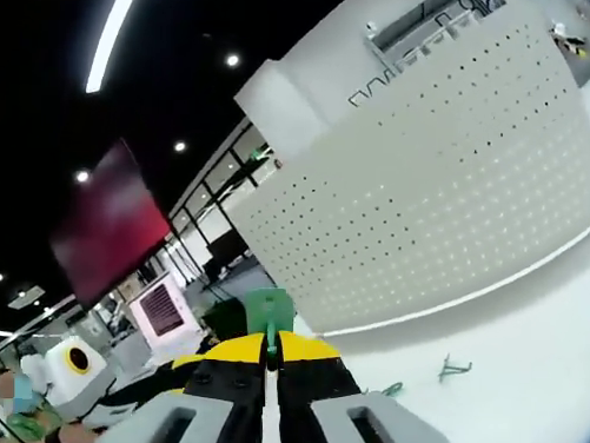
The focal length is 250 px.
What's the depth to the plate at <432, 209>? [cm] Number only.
33.4
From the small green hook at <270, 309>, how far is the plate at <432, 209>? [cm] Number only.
31.0
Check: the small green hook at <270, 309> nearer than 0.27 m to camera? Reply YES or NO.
YES
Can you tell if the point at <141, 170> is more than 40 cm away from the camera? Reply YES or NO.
YES
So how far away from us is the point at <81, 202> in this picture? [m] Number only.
0.603
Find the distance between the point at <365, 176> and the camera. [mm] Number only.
365
